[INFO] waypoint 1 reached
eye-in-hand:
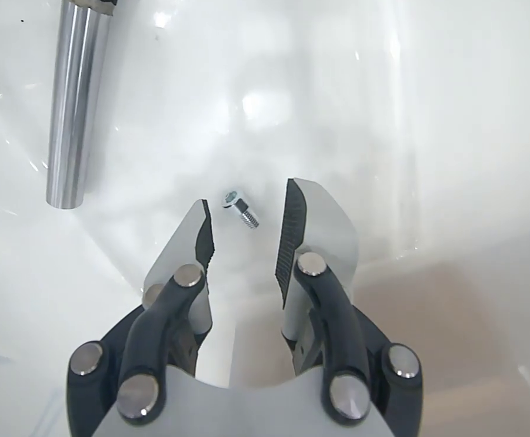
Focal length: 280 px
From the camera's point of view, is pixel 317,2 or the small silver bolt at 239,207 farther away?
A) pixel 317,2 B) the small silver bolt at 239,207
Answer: B
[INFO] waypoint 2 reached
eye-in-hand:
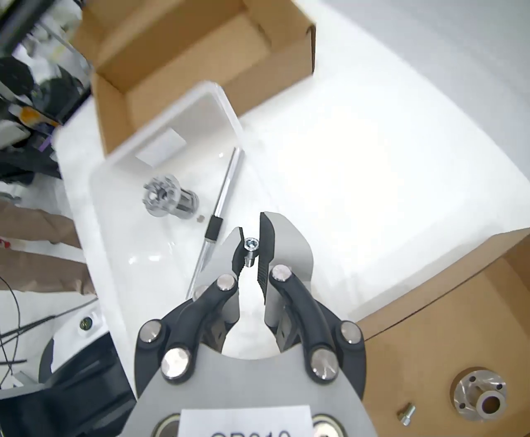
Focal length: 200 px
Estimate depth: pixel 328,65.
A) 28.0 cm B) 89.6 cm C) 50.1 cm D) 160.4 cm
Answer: A
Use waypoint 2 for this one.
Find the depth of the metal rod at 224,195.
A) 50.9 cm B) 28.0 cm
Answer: B
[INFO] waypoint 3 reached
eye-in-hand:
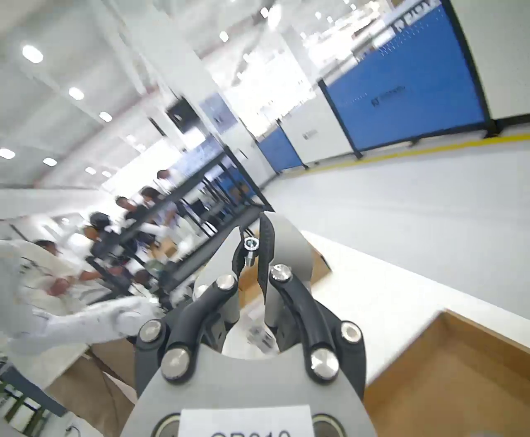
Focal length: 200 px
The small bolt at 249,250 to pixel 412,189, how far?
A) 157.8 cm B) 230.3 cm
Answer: A
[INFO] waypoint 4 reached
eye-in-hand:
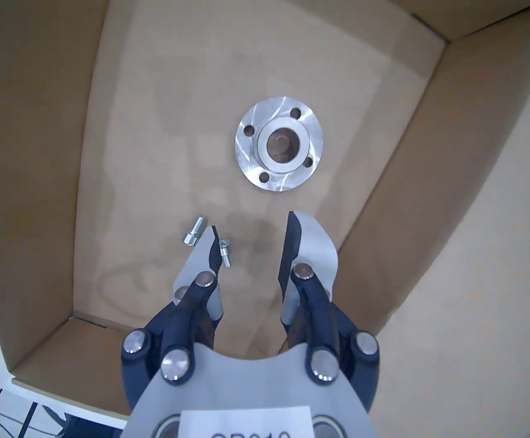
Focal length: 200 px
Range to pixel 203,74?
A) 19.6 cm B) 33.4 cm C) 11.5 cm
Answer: C
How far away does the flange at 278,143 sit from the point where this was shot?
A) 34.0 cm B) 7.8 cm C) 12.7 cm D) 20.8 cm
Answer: C
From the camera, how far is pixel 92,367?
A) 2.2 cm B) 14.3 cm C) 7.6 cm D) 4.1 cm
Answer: B
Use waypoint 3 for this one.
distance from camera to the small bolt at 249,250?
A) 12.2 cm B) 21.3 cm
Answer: A
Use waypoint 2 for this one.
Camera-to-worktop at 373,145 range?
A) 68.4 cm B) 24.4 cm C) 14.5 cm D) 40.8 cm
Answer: B
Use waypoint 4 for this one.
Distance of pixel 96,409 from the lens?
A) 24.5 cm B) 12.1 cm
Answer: B
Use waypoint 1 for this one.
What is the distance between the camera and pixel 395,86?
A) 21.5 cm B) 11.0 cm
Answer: B
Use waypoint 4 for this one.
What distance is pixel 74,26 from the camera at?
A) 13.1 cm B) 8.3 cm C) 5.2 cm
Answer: B
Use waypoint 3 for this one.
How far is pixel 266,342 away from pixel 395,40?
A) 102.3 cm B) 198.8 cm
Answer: B
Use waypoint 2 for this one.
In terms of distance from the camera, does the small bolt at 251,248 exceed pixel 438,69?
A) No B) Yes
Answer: A
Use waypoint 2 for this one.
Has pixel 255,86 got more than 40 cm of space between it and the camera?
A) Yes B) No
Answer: B
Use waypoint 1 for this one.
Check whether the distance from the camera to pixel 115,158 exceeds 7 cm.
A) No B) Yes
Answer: B
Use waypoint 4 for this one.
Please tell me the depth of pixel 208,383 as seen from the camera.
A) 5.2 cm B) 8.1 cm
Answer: A
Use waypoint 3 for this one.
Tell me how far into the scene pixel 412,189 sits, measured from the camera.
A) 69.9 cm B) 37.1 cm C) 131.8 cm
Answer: C
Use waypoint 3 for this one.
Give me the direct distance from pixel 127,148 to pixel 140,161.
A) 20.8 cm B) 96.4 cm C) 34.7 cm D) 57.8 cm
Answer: C
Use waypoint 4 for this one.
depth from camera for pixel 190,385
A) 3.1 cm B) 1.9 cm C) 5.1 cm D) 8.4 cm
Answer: C
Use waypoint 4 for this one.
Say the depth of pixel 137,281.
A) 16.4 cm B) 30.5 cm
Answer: A
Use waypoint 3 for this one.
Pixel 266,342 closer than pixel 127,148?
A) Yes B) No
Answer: A
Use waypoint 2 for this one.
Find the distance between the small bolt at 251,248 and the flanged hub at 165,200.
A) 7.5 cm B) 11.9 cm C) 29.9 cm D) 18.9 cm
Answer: D
